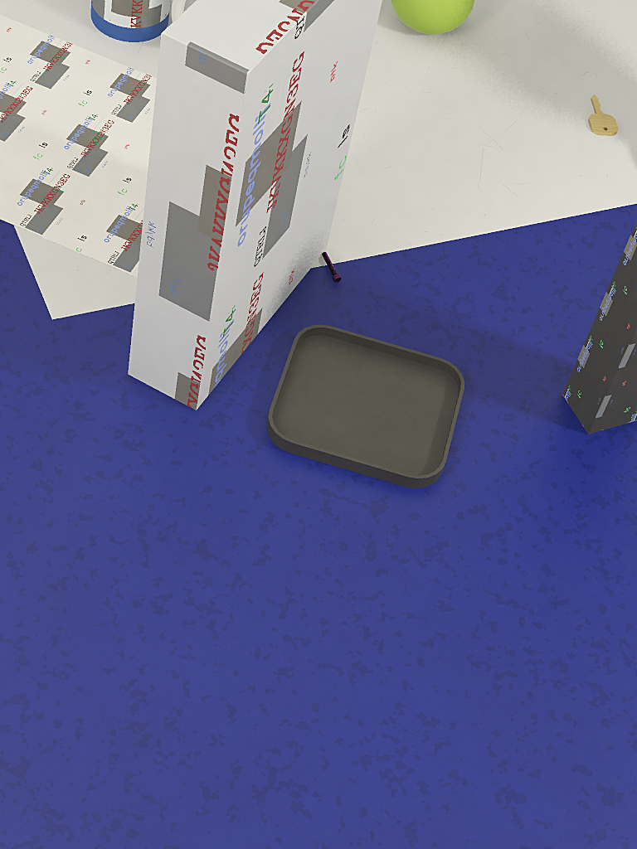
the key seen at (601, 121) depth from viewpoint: 1402 millimetres
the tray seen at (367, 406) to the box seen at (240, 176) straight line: 242 millimetres
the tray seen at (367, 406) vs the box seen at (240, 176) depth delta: 182 millimetres
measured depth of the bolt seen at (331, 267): 1242 millimetres
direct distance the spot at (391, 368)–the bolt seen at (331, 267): 104 millimetres
